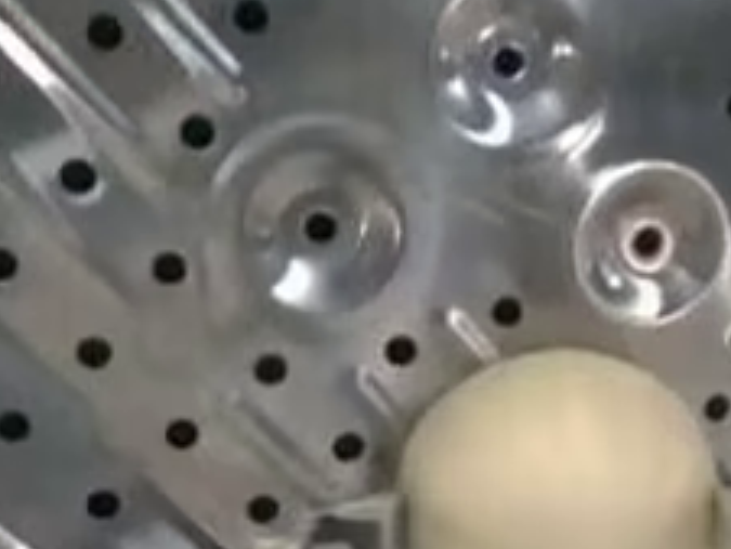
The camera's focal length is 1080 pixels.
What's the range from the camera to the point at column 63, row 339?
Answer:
It's about 0.224m away.
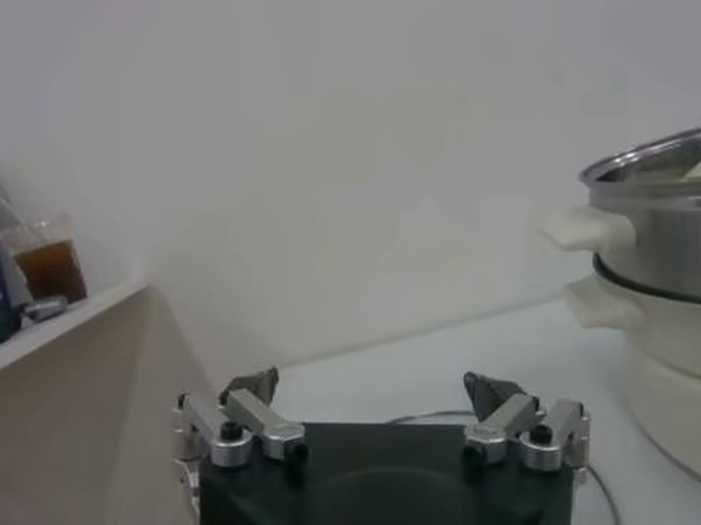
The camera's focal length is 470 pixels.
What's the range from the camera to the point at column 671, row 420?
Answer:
It's about 0.314m away.
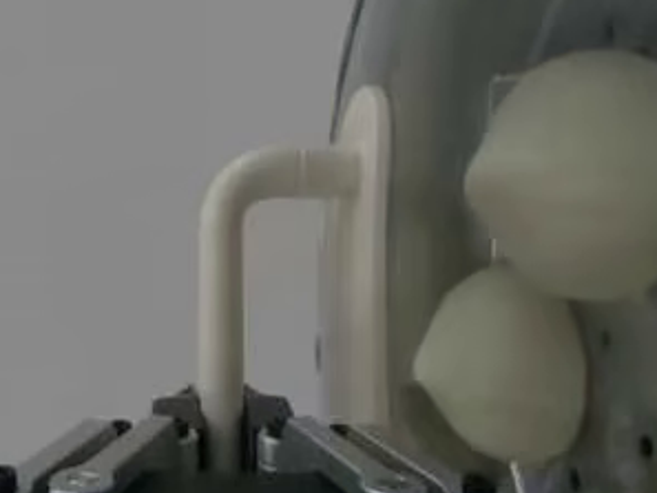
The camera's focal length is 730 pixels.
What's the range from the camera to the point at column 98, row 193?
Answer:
It's about 0.515m away.
